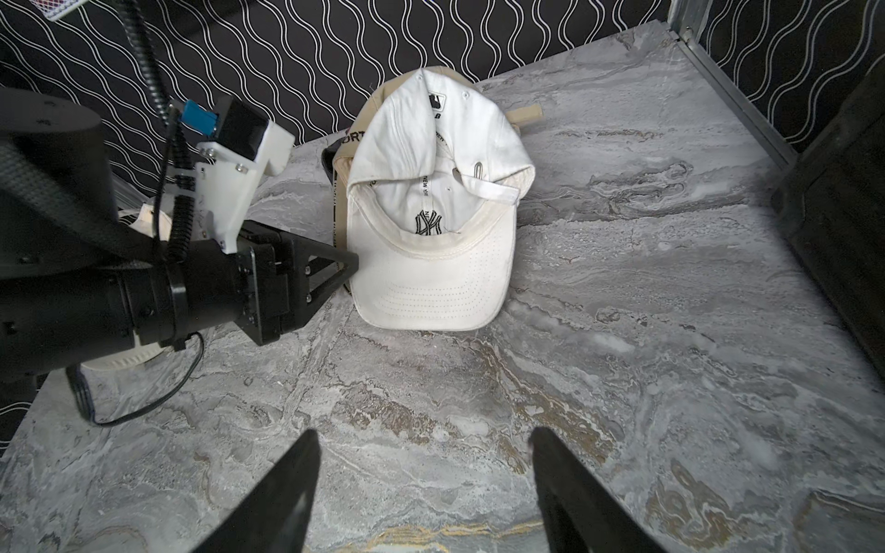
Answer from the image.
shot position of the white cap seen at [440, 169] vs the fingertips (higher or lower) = higher
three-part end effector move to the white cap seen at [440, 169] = 0.011 m to the right, 0.026 m up and 0.305 m forward
